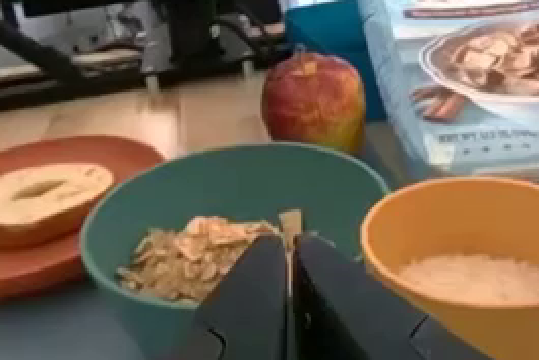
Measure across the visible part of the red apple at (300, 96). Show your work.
Real span ≈ 7.4 cm
Edge pixels: (263, 90), (365, 108)
Apparent span = √((365 - 263)² + (108 - 90)²) = 104 px
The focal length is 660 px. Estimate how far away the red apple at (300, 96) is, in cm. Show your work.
Distance from the camera = focal length · real span / apparent span = 660 · 7.4 / 104 = 47.0 cm
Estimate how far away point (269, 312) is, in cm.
7.6
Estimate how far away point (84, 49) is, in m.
0.91
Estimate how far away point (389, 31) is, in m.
0.50
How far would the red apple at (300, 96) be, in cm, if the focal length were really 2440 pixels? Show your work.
Distance from the camera = focal length · real span / apparent span = 2440 · 7.4 / 104 = 173.6 cm
